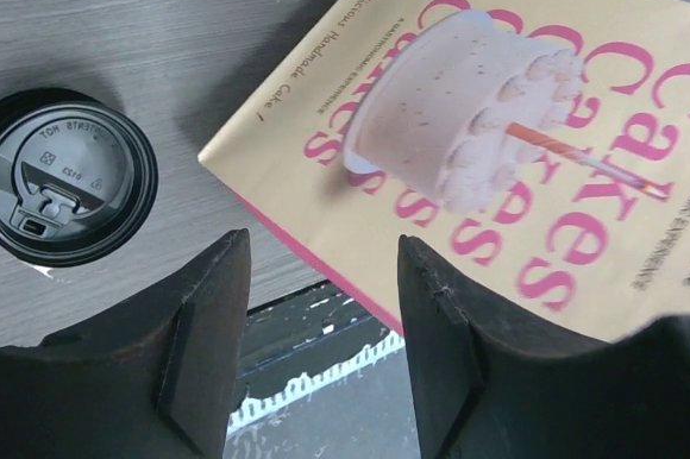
Is the cream paper bag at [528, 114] less than 3 inches away from the gripper tips or not?
no
